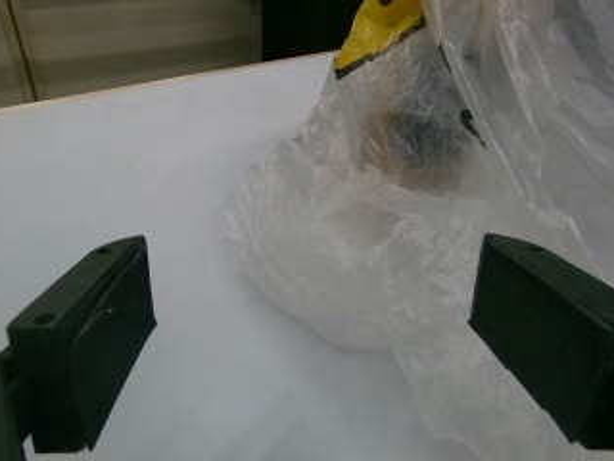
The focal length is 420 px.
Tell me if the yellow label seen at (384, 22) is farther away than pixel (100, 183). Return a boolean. false
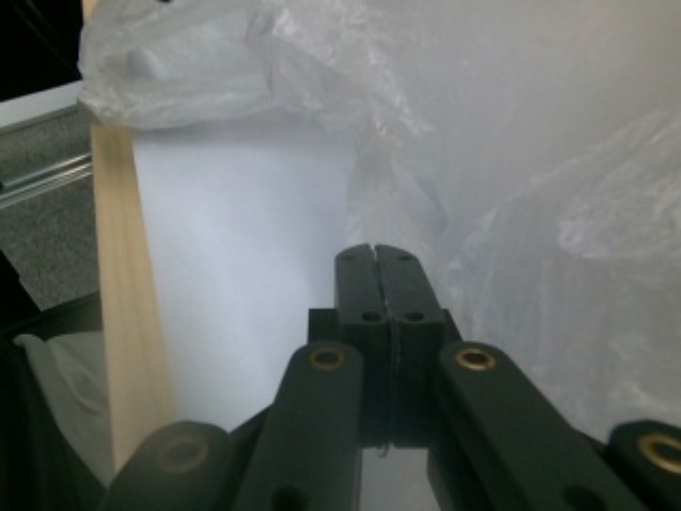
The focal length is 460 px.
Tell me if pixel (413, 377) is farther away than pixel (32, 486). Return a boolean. false
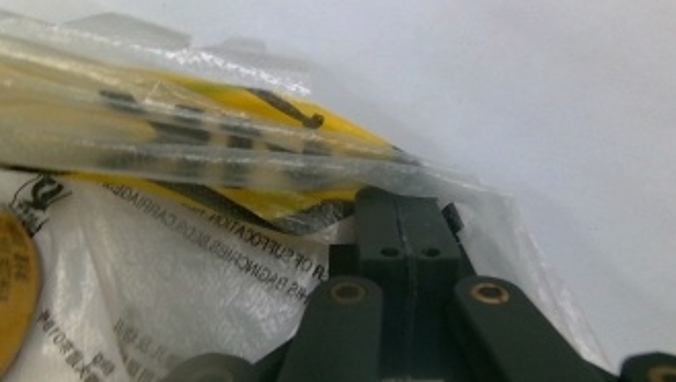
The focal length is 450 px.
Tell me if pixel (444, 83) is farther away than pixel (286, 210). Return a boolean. true
